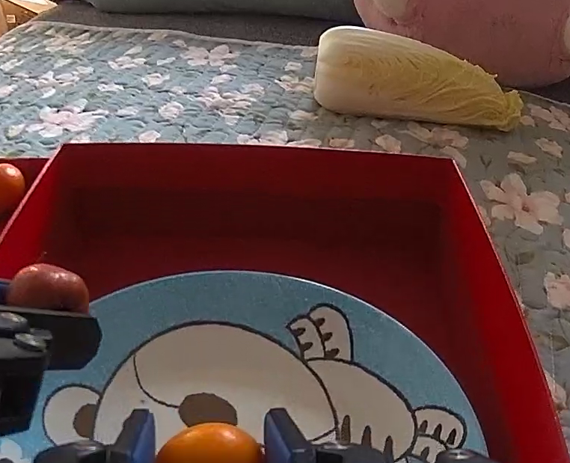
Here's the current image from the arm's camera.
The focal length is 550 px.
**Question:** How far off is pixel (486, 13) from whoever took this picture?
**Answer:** 557 mm.

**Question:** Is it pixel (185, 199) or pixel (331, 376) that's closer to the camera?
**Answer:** Pixel (331, 376).

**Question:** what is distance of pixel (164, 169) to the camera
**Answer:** 318 mm.

